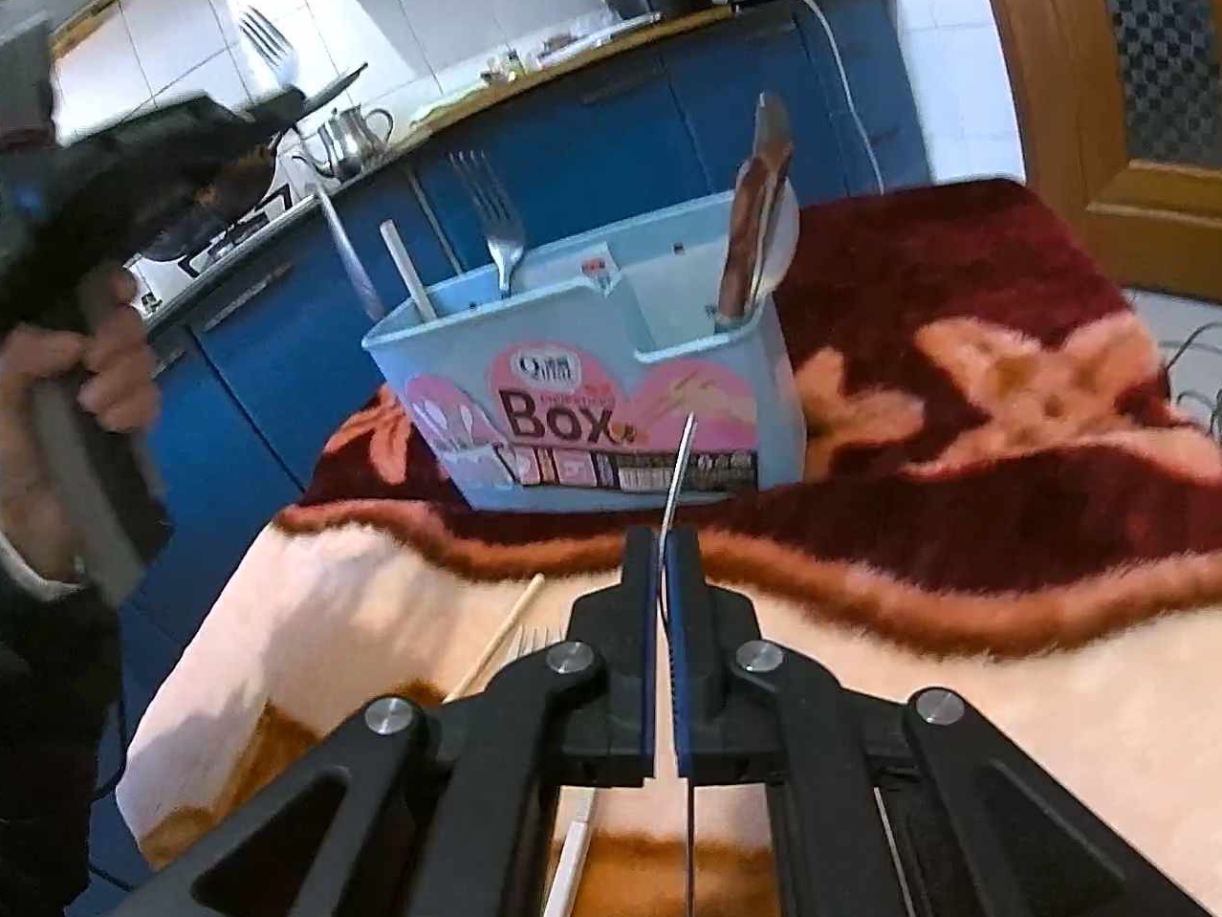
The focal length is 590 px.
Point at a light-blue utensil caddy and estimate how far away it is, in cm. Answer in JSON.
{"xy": [554, 396], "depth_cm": 24.0}
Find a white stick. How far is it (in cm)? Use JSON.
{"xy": [389, 231], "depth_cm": 29.2}
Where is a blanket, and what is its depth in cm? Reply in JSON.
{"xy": [1011, 525], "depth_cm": 17.5}
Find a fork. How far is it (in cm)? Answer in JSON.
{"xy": [495, 210], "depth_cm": 26.2}
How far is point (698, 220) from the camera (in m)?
0.24
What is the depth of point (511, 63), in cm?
114.6
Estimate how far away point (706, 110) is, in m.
0.97
